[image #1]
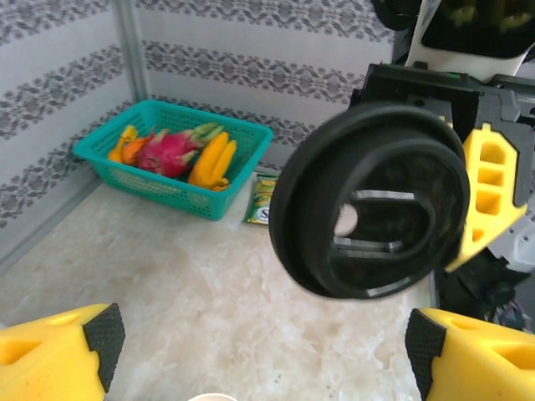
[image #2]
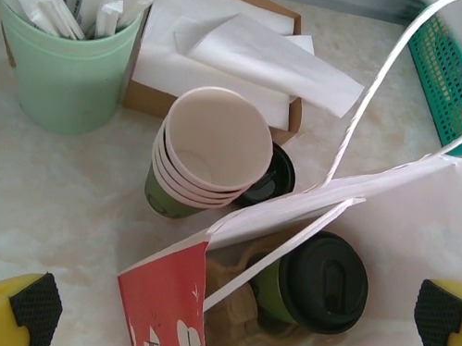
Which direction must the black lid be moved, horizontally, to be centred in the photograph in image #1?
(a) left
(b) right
a
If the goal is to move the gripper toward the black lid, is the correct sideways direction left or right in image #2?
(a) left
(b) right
b
